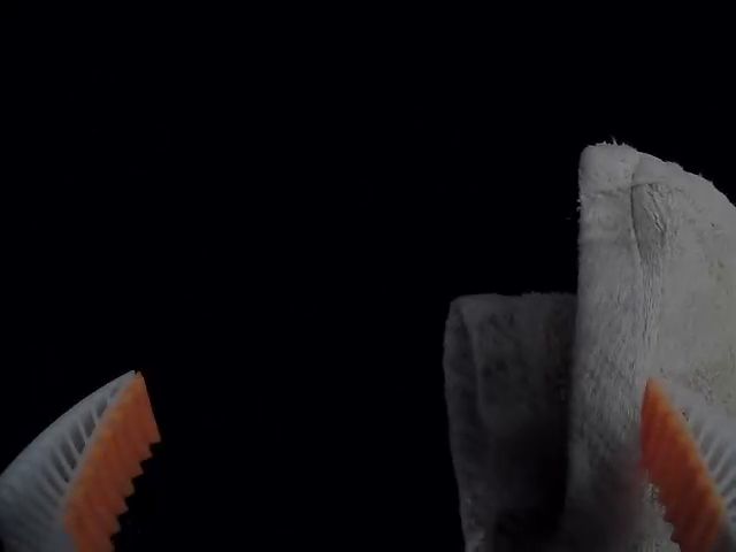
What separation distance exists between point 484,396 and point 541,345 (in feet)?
0.061

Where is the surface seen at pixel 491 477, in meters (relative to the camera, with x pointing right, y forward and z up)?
(0.021, 0.144, -0.045)

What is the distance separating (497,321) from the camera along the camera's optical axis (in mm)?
154

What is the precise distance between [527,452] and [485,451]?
0.033 ft

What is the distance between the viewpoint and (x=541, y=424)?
144 mm

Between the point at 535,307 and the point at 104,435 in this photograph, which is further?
the point at 535,307

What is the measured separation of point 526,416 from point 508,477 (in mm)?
15

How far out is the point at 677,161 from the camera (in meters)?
0.210

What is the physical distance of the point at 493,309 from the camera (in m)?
0.155

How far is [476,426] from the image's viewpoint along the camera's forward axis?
0.489 feet

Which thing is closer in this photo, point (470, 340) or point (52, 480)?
point (52, 480)

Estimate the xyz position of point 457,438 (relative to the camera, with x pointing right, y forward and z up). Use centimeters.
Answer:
(1.4, 15.3, -3.7)

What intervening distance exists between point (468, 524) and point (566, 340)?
0.051m

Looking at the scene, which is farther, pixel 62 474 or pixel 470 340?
pixel 470 340

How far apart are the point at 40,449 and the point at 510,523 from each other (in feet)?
0.342

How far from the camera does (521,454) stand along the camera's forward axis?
143 mm

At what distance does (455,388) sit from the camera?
0.156 meters

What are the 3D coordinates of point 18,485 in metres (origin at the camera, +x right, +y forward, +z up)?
(-0.058, 0.074, -0.030)

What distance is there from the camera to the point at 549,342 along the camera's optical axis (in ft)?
0.494

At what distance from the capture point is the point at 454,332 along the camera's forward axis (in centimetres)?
15.8

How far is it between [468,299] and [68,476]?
0.106m
